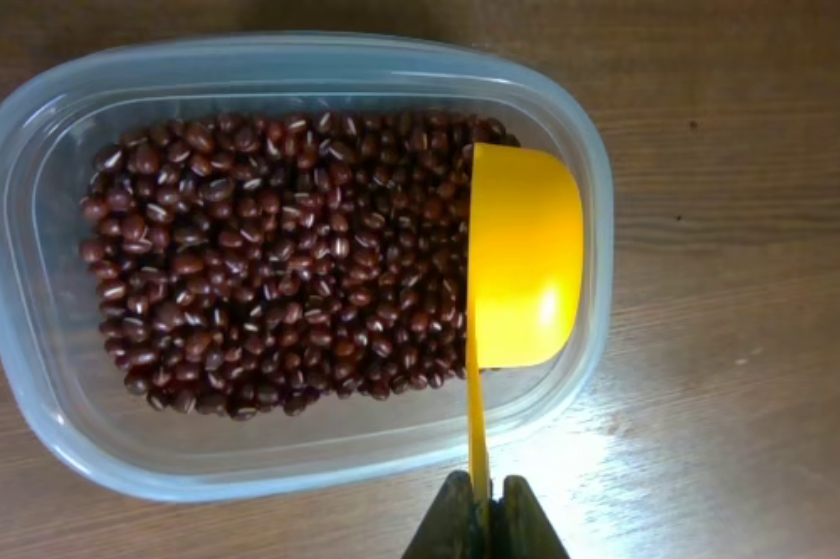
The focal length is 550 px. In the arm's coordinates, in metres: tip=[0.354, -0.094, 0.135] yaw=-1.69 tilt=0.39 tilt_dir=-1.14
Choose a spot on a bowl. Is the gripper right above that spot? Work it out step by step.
Bowl: pixel (160, 455)
Where the gripper would land: (398, 340)
Gap right in the image ≈ -0.088 m
Gap up in the image ≈ -0.054 m
Image right, in the arm's axes = (cos(yaw), sin(yaw)) = (cos(-1.69), sin(-1.69)) = (-0.119, -0.993)
Image up, in the arm's axes = (-sin(yaw), cos(yaw)) = (0.993, -0.119)
Move = gap right × image right + gap up × image up = -0.088 × (-0.119, -0.993) + (-0.054) × (0.993, -0.119) = (-0.043, 0.094) m
New position = tip + move = (0.354, -0.094) + (-0.043, 0.094) = (0.311, 0.000) m
Length of the move = √((-0.043)² + 0.094²) = 0.103 m
Lined up (within 0.02 m)? 0.103 ≥ 0.02, so no
